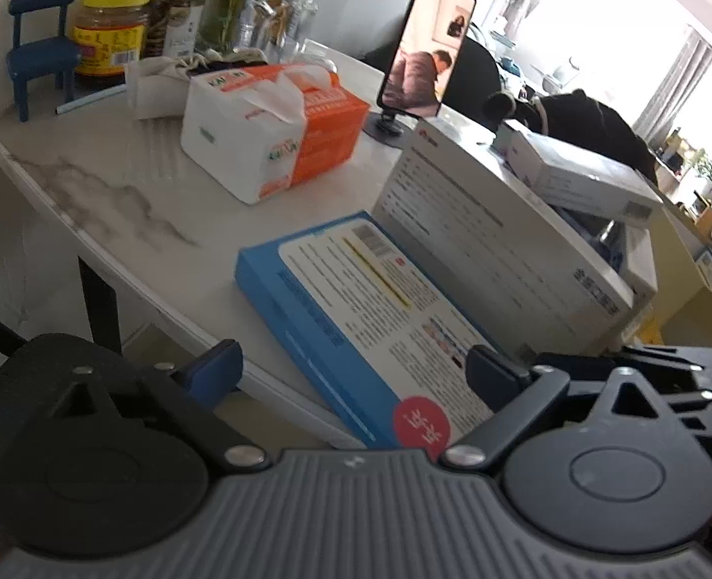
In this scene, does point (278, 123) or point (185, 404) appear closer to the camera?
point (185, 404)

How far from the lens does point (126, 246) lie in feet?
0.632

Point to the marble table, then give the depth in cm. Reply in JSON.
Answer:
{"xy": [100, 188], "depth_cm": 20.8}

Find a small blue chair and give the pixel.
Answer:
(39, 57)

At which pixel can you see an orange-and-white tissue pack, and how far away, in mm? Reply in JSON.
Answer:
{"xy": [277, 133], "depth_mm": 214}

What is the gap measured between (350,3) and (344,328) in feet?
3.086

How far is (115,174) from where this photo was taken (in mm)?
221

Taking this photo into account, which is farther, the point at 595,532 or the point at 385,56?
the point at 385,56

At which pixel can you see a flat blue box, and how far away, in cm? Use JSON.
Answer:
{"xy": [352, 290], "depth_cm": 20.8}

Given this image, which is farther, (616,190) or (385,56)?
(385,56)

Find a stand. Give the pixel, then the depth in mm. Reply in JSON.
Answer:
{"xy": [387, 130], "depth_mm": 413}

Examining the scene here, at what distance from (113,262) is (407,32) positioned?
33.5cm

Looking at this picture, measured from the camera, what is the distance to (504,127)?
31.2 cm

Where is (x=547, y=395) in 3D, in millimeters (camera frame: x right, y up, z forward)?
(44, -25, 76)

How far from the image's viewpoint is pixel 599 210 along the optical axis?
239 mm

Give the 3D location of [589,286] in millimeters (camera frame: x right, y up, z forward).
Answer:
(142, -1, 197)

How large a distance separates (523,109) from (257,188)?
973 millimetres

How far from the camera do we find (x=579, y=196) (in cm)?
23.1

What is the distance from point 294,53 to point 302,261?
0.386 m

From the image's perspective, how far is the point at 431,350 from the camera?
0.668 feet

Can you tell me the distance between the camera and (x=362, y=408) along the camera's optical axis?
166mm

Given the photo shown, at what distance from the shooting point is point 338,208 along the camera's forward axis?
29.0 cm
